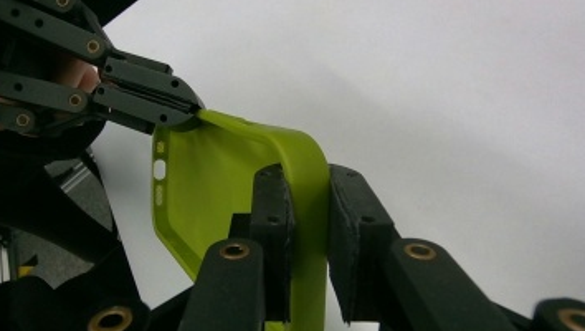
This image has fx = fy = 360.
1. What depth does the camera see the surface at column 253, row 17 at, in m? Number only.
0.380
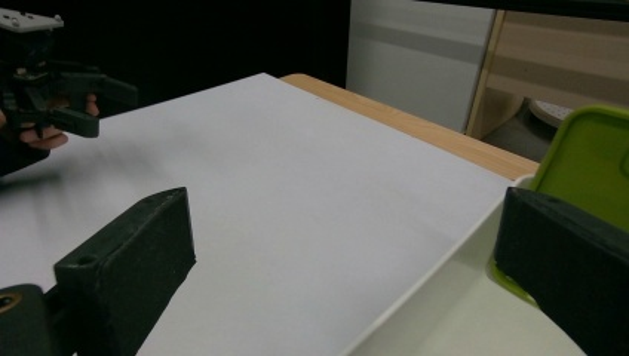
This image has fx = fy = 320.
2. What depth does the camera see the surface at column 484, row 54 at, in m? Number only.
1.304
